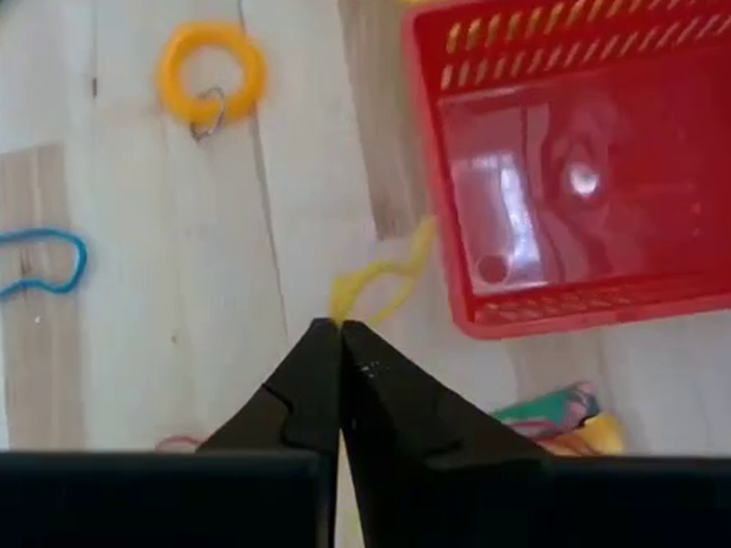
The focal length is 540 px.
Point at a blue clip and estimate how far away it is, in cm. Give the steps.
Location: (27, 234)
Edge pixels: (9, 231), (16, 291)
Span in pixels = sqrt((16 - 9)^2 + (291 - 231)^2) = 60 px
Actual span ≈ 2.9 cm
Depth = focal length * actual span / span in pixels = 540 * 2.9 / 60 = 26.1 cm
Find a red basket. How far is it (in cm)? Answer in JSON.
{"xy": [615, 80], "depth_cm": 22.0}
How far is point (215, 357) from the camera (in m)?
0.233
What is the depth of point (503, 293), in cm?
21.4
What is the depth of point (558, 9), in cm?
18.6
